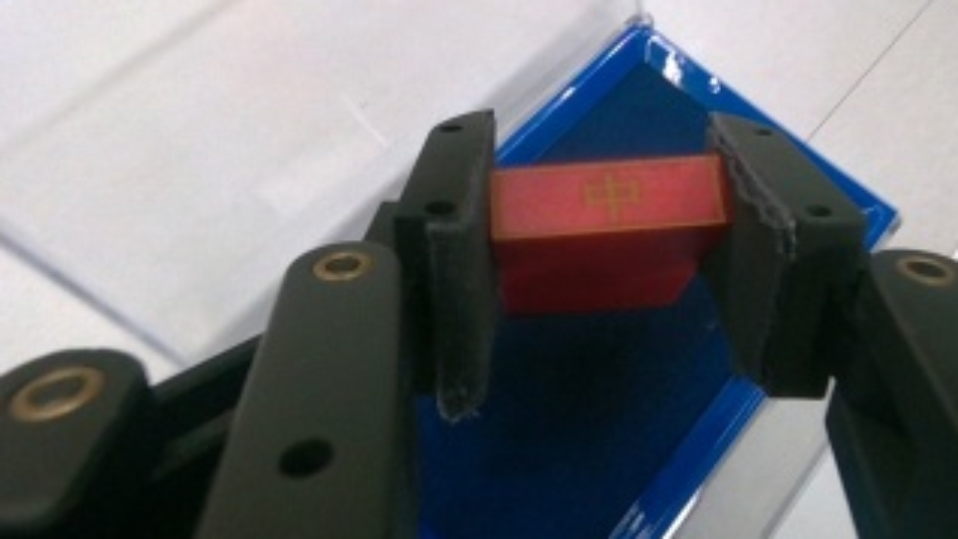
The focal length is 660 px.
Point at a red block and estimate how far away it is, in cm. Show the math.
Pixel: (610, 227)
Opposite edges: (495, 242), (724, 227)
Span in the image = sqrt((724 - 495)^2 + (242 - 227)^2) = 229 px
Actual span: about 3.5 cm
Distance = focal length * actual span / span in the image = 660 * 3.5 / 229 = 10.1 cm
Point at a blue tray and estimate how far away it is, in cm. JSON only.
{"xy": [561, 477], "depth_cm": 13.1}
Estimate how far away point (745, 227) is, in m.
0.092
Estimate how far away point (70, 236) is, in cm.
15.7
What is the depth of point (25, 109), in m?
0.168
